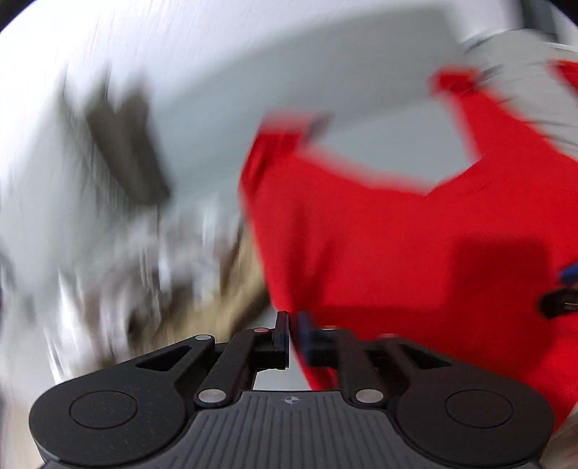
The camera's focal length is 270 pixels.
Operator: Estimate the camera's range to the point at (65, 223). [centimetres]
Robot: 48.2 centimetres.
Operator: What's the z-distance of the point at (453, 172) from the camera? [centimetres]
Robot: 28.1 centimetres.
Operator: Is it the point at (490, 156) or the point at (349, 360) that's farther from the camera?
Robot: The point at (490, 156).
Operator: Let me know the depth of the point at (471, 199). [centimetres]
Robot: 23.0 centimetres.
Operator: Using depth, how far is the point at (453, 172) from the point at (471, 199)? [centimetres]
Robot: 7.0 centimetres.
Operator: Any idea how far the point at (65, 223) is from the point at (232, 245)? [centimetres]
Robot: 53.5 centimetres.
